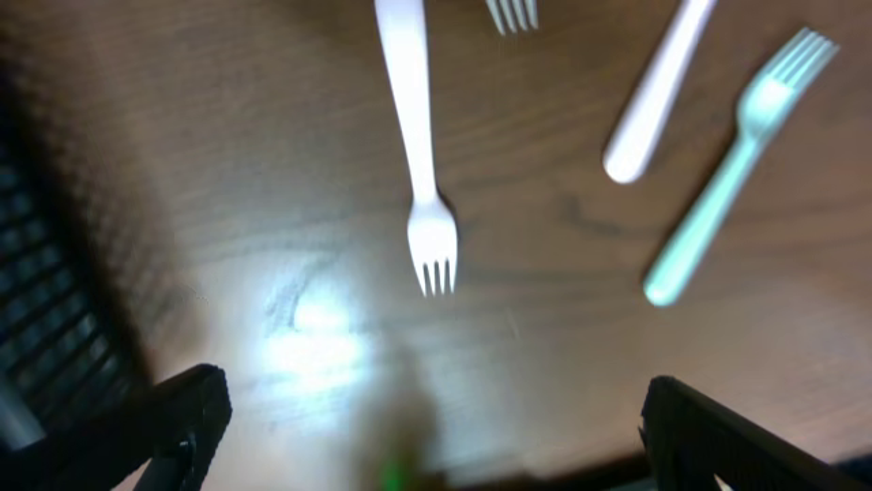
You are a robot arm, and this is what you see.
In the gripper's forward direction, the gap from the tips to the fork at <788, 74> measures 18.4 centimetres.
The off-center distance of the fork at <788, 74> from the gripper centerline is 19.2 centimetres to the right.
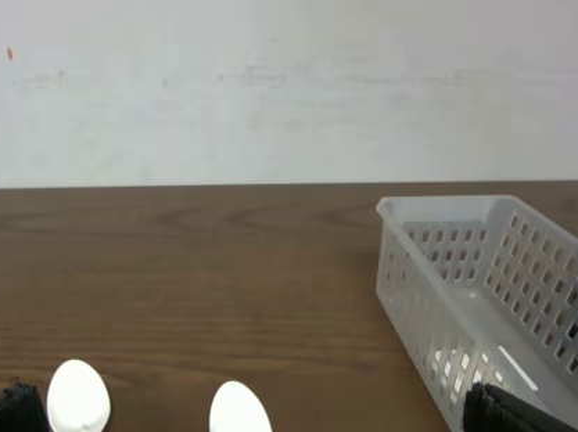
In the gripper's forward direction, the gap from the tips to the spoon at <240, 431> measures 12.8 centimetres.
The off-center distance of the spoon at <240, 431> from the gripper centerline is 0.4 centimetres to the left.
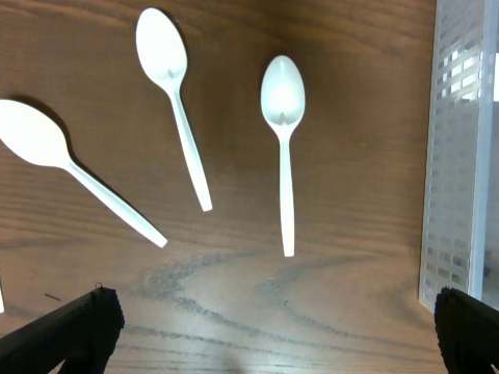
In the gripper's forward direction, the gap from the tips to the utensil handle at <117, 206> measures 17.4 centimetres.
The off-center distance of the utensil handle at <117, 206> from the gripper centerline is 12.9 centimetres to the left.
